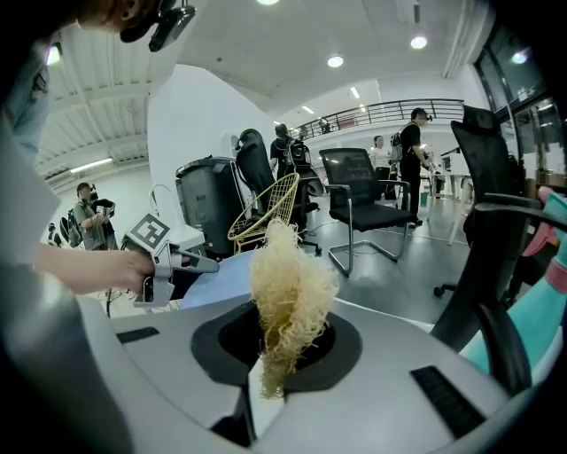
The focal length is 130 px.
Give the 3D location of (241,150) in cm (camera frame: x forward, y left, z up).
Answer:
(93.7, 32.1, 59.7)

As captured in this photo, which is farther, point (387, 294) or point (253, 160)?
point (253, 160)

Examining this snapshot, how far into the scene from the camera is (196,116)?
1.623 meters

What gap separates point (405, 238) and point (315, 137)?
551.1cm

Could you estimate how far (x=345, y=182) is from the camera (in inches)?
39.16

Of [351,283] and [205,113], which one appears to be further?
[205,113]

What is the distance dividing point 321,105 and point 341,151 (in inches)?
220.70

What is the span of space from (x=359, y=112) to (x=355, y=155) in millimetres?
4759

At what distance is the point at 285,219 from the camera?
0.691m

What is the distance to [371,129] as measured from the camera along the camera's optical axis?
11.202 ft

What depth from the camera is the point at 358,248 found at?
1.230m

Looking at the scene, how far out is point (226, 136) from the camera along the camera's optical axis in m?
2.109

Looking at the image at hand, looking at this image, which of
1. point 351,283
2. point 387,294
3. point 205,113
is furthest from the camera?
point 205,113

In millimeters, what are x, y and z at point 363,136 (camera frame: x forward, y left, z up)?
(3719, -2817, 3124)

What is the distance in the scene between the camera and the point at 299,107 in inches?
194.33

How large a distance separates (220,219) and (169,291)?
1042 mm

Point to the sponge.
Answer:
(288, 293)

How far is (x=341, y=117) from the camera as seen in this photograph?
4.036 meters
